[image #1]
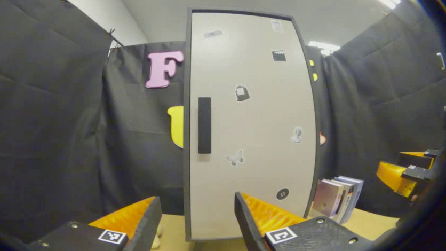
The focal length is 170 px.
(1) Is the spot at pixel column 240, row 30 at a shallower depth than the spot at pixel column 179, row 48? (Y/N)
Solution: Y
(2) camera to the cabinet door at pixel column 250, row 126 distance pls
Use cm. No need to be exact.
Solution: 43
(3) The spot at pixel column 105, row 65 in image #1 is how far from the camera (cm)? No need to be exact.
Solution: 99
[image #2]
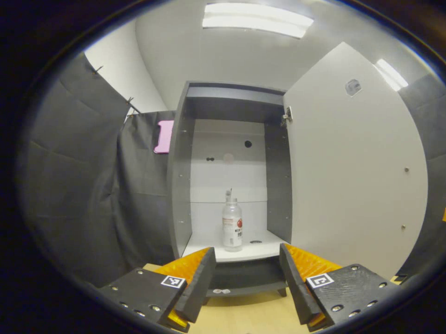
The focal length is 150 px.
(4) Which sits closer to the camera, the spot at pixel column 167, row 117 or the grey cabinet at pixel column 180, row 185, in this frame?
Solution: grey cabinet at pixel column 180, row 185
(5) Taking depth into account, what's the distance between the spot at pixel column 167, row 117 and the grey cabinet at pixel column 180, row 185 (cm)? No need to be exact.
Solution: 100
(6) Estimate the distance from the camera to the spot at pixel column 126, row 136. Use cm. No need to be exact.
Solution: 105
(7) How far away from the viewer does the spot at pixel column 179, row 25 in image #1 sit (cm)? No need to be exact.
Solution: 236
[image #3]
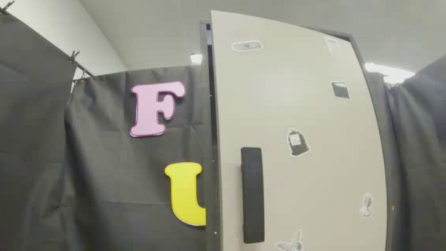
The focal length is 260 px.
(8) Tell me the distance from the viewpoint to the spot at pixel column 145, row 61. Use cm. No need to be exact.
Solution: 313
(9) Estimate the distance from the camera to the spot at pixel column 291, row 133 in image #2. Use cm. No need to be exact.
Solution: 43
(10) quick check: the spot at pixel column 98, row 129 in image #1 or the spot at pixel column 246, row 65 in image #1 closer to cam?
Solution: spot at pixel column 246, row 65 in image #1
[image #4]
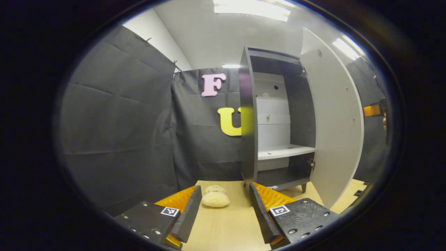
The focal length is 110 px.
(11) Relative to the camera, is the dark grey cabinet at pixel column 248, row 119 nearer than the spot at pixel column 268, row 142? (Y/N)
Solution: Y
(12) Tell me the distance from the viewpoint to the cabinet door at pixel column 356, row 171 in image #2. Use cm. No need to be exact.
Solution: 19
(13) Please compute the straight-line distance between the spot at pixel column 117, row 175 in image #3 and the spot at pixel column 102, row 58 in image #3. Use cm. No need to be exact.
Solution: 191
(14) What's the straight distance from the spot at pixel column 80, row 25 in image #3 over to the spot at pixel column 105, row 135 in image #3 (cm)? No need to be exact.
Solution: 159
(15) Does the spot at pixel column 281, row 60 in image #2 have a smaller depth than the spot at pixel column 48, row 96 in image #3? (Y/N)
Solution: N
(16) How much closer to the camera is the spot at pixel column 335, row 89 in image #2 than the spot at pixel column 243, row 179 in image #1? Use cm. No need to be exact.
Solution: 20
